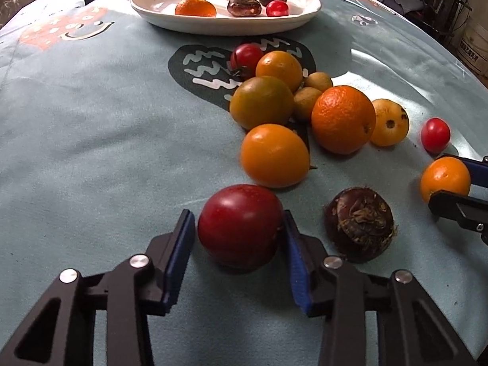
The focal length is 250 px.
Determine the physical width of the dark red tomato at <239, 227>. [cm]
3.4cm.
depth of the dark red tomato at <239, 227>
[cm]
9.5cm.
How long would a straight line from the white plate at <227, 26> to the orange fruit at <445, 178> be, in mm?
217mm.
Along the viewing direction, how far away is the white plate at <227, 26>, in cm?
20.9cm.
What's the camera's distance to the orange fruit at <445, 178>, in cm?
11.0cm.
